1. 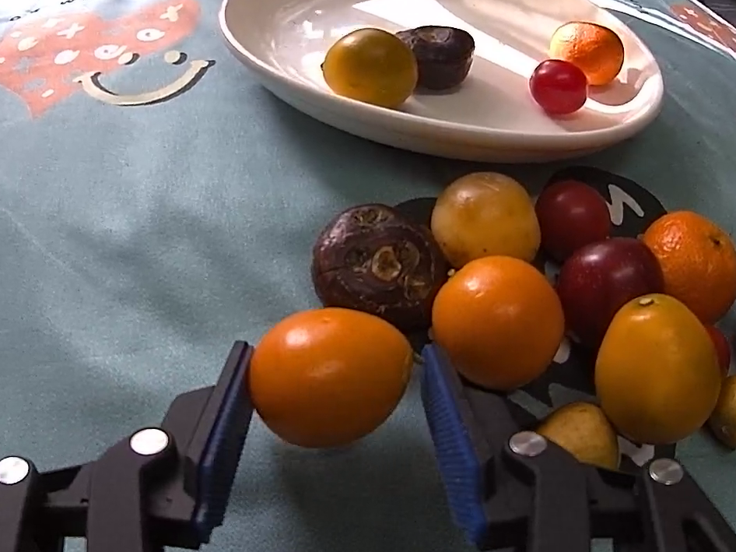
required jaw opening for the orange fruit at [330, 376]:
3.7cm
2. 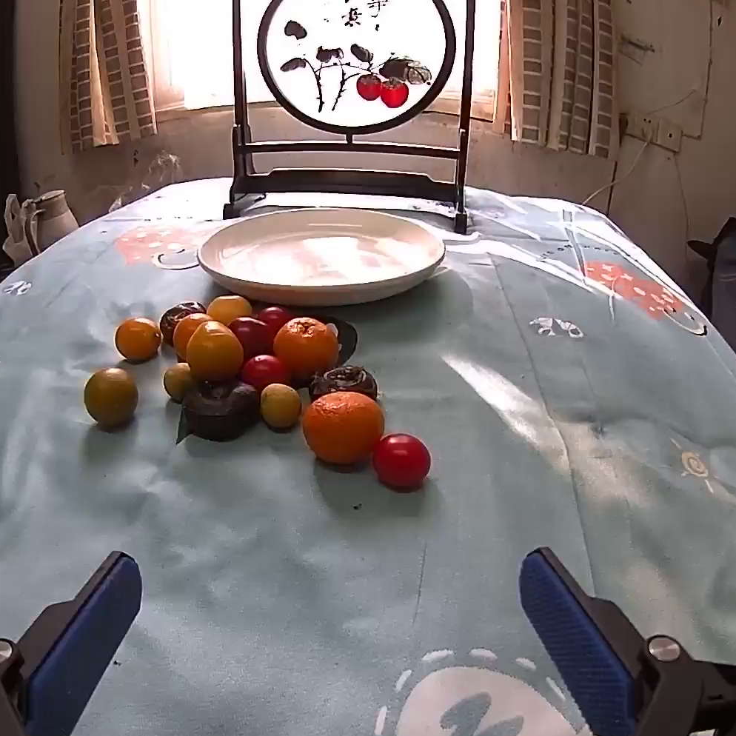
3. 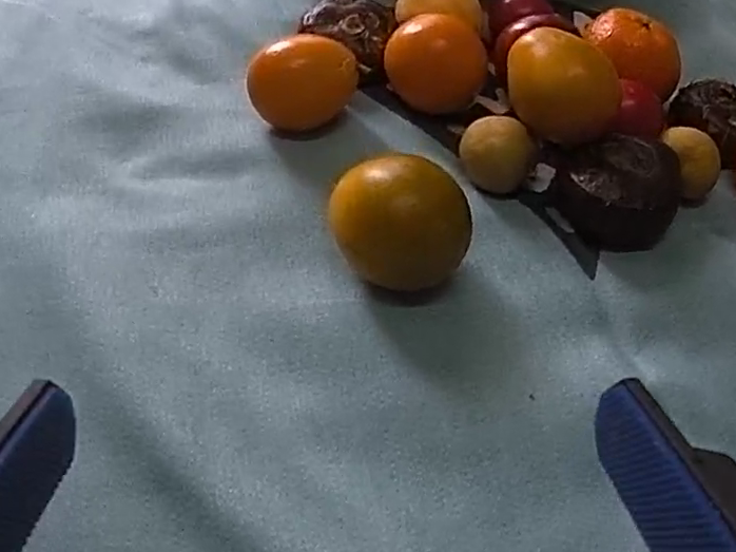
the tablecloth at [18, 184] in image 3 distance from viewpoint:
21.2cm
